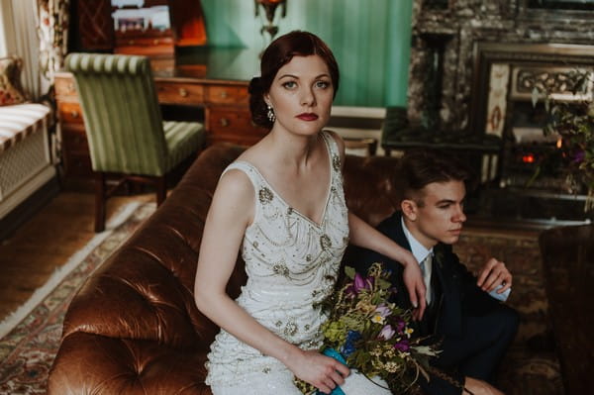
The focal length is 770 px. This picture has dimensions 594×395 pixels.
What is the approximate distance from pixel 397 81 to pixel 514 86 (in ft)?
2.89

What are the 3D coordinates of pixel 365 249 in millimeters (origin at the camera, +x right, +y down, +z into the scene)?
(210, 160, 2344)

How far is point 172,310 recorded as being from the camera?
2172 mm

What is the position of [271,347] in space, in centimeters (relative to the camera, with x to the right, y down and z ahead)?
(-6, 36, 185)

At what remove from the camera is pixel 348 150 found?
14.8ft

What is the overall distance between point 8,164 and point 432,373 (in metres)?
3.18

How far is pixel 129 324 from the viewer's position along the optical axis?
2.01 m

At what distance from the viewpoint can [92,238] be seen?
4445 millimetres

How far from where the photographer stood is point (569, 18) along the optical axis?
4672mm

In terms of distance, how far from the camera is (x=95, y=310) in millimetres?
1974

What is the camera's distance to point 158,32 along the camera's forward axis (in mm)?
5328

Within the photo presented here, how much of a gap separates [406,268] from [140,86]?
2.32m

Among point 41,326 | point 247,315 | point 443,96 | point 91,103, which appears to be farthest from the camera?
point 443,96

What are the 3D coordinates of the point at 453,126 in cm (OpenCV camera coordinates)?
(103, -47, 504)

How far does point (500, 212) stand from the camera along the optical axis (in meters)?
4.77

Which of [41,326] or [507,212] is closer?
[41,326]

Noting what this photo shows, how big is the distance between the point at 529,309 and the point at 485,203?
1.37 metres

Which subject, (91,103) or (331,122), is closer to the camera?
(91,103)

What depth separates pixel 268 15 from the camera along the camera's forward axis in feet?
16.7

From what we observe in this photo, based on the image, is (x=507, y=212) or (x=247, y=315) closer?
(x=247, y=315)

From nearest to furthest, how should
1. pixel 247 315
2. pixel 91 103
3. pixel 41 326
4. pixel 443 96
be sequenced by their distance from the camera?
pixel 247 315 < pixel 41 326 < pixel 91 103 < pixel 443 96

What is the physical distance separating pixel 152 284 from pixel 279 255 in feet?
1.41

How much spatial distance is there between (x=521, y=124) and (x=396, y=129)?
2.95 ft
